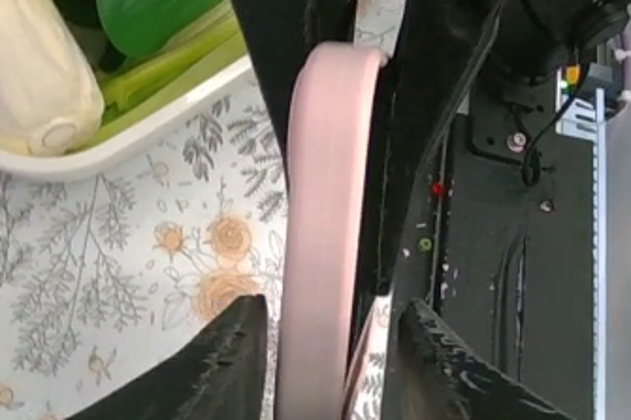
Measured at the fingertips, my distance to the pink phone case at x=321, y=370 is 2.7 centimeters.
